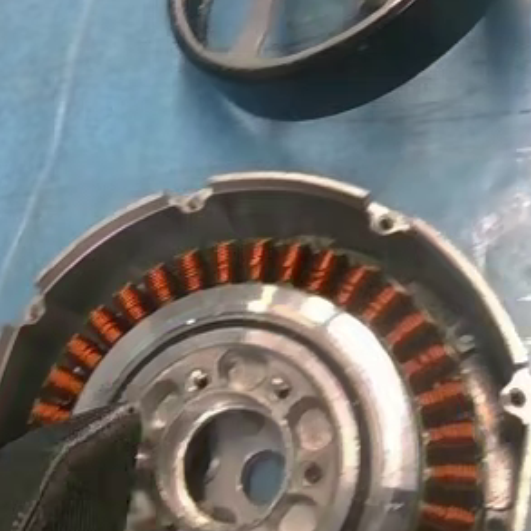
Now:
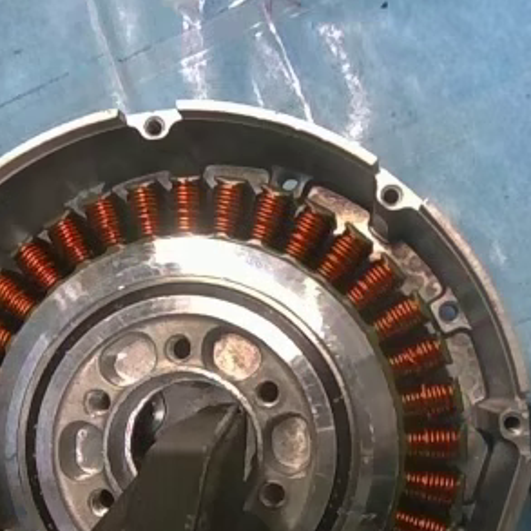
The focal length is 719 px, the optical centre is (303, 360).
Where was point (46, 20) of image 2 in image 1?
out of view
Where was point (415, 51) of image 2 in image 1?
out of view
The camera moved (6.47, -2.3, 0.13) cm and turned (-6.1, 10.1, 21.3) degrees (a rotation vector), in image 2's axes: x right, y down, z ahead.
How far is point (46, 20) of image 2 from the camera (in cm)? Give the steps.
Match in image 1: out of view, so can't triangulate
Depth ≈ 14.5 cm
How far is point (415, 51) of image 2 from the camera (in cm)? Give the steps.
Match in image 1: out of view, so can't triangulate
Depth ≈ 13.0 cm
